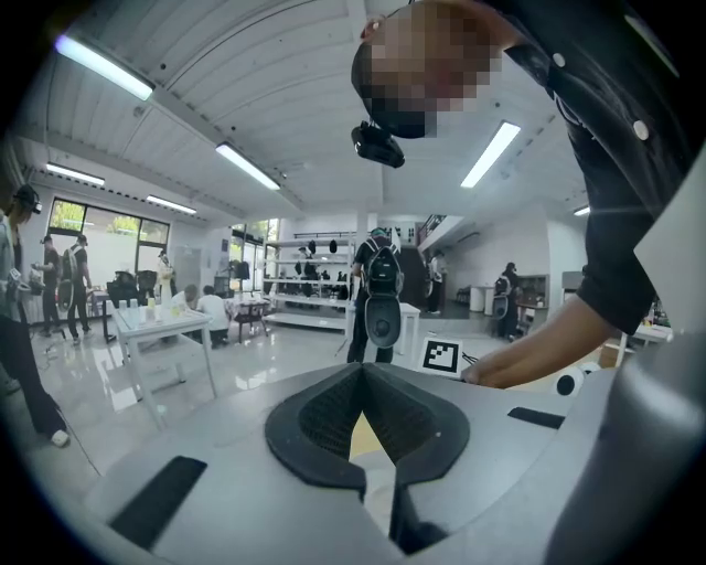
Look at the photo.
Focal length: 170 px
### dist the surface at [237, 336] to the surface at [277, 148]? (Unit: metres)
Roughly 2.944 m.

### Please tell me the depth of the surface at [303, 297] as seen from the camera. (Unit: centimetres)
Roughly 323.0 cm.

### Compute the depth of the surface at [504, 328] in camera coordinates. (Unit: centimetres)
Roughly 259.8 cm.

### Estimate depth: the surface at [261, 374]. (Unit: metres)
Roughly 1.517 m.

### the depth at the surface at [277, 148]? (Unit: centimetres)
Roughly 178.0 cm.

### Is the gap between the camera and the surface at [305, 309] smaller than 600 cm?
Yes.

